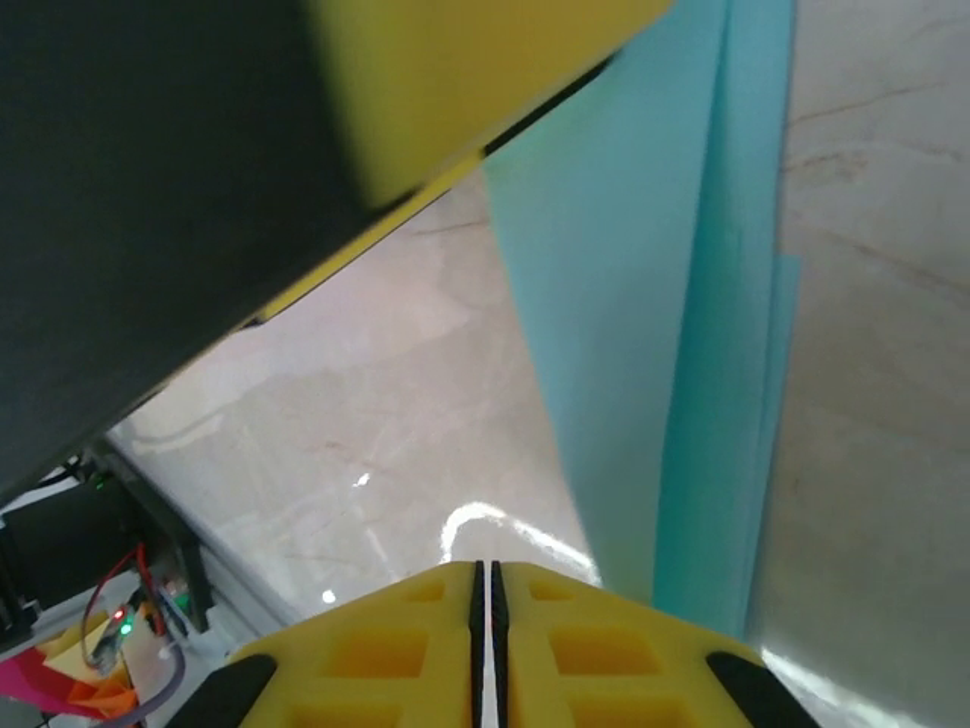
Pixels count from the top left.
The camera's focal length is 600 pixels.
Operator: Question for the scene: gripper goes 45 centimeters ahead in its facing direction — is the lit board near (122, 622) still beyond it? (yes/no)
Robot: No
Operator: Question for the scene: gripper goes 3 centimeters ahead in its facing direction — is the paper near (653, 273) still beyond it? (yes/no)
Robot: No
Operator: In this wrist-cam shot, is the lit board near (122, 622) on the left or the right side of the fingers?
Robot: Left, no doubt.
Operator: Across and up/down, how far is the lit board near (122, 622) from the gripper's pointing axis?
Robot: The gripper should go 23.2 centimeters left and 24.4 centimeters down.
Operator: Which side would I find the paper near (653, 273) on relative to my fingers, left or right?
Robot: It's right for the paper near (653, 273).
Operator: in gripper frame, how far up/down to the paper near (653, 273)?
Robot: The up/down offset of the paper near (653, 273) from the tool axis, in the gripper's frame, is 4.7 centimeters up.
